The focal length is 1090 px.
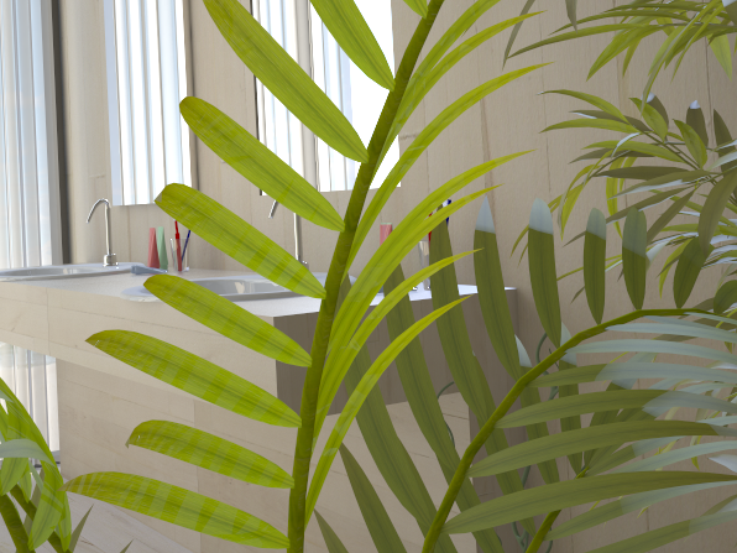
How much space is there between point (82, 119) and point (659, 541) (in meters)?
3.72

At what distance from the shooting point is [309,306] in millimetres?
1969

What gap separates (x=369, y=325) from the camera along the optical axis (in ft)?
1.73

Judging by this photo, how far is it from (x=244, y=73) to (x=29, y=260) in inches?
61.4

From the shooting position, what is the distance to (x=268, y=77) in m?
0.35

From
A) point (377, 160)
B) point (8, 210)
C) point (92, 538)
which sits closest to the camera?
point (377, 160)

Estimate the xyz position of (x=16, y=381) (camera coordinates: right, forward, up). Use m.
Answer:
(-1.31, 4.10, -0.39)

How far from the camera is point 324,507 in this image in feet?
8.26

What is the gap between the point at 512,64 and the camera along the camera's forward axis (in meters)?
2.06

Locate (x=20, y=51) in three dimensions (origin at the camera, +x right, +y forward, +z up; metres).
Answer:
(-1.32, 4.04, 0.85)

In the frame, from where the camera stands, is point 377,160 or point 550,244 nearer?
point 377,160

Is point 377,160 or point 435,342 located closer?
point 377,160

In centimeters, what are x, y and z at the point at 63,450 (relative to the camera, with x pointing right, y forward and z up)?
(-111, 405, -63)

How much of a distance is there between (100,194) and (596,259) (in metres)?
3.46

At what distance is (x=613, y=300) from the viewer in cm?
191

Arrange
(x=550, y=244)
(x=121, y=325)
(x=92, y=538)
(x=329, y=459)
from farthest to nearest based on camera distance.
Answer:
1. (x=92, y=538)
2. (x=121, y=325)
3. (x=550, y=244)
4. (x=329, y=459)

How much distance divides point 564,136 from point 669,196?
122 centimetres

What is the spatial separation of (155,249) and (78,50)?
48.6 inches

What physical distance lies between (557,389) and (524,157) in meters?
0.47

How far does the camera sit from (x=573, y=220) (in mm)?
1972

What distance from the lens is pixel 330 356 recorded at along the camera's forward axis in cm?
48

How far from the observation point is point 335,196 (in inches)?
103
